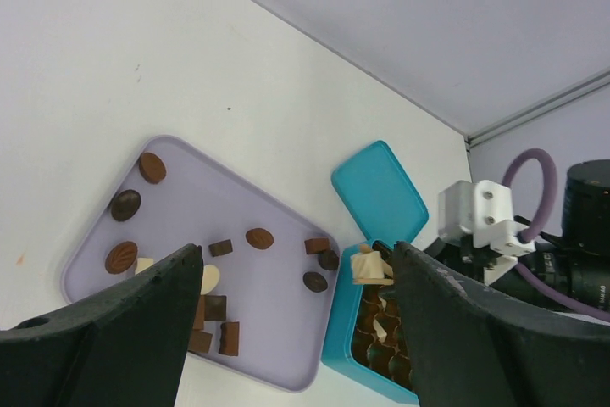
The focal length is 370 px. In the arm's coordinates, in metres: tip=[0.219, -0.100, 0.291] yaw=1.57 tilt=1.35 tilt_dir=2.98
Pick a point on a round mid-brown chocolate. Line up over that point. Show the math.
Round mid-brown chocolate: pixel (152, 169)
Spot straight below the gripper: (131, 319)
Gap right in the picture ≈ -0.010 m, ignoring height (the point only appears right of the landing spot because of the viewpoint)
Gap up in the picture ≈ 0.158 m
Picture right, in the arm's axes = (cos(yaw), sin(yaw)) = (cos(1.57), sin(1.57)) = (0.001, 1.000)
Picture up, in the arm's axes = (-sin(yaw), cos(yaw)) = (-1.000, 0.001)
Move = gap right × picture right + gap up × picture up = -0.010 × (0.001, 1.000) + 0.158 × (-1.000, 0.001) = (-0.158, -0.010) m
New position = tip + move = (0.219, -0.100) + (-0.158, -0.010) = (0.061, -0.110) m
Distance to move = √((-0.158)² + (-0.010)²) = 0.158 m
Lined up already (within 0.02 m)? 0.158 ≥ 0.02, so no
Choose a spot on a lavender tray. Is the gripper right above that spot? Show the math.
Lavender tray: pixel (202, 208)
Spot straight below the gripper: (131, 319)
Gap right in the picture ≈ 0.057 m
Gap up in the picture ≈ 0.133 m
Picture right, in the arm's axes = (cos(yaw), sin(yaw)) = (cos(1.57), sin(1.57)) = (0.001, 1.000)
Picture up, in the arm's axes = (-sin(yaw), cos(yaw)) = (-1.000, 0.001)
Move = gap right × picture right + gap up × picture up = 0.057 × (0.001, 1.000) + 0.133 × (-1.000, 0.001) = (-0.133, 0.057) m
New position = tip + move = (0.219, -0.100) + (-0.133, 0.057) = (0.086, -0.043) m
Distance to move = √((-0.133)² + 0.057²) = 0.145 m
Lined up (within 0.02 m)? 0.145 ≥ 0.02, so no
